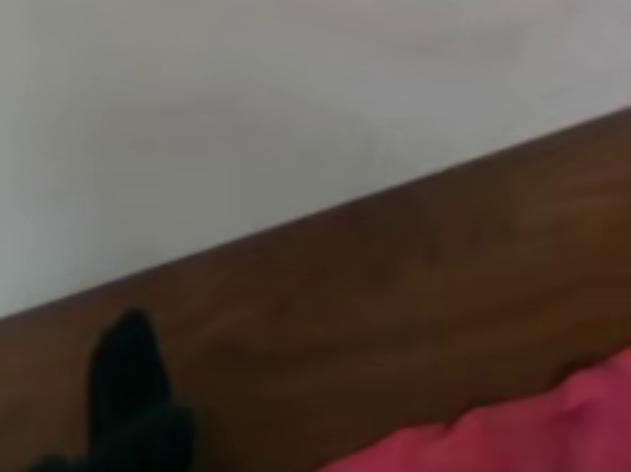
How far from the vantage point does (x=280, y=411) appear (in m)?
0.596

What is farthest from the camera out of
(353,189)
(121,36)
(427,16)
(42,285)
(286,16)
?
(353,189)

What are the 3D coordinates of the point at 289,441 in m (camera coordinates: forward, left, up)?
(0.586, 0.018, -0.123)

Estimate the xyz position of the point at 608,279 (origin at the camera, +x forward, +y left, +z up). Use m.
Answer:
(0.660, -0.175, -0.027)

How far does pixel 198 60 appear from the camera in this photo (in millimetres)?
505

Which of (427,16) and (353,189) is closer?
(427,16)

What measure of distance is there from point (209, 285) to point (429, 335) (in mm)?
141

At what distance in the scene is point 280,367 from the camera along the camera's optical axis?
2.008 feet

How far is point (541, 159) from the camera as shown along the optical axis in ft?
2.327

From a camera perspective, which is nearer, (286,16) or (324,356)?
(286,16)

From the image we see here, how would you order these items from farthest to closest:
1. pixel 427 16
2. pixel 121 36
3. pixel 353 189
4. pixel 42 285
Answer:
1. pixel 353 189
2. pixel 42 285
3. pixel 427 16
4. pixel 121 36

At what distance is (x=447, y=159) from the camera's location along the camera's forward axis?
69.4 cm

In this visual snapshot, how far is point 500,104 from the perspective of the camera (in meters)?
0.663

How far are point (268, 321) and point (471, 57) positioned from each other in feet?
0.664

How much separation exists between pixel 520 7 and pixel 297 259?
0.669 feet

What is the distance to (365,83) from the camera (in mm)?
584

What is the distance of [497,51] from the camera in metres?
0.616

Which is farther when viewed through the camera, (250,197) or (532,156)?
(532,156)

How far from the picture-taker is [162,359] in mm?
610

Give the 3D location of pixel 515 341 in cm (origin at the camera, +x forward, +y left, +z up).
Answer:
(63.3, -11.5, -6.4)

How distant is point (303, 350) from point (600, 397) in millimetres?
167

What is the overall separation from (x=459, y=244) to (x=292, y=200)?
111 millimetres
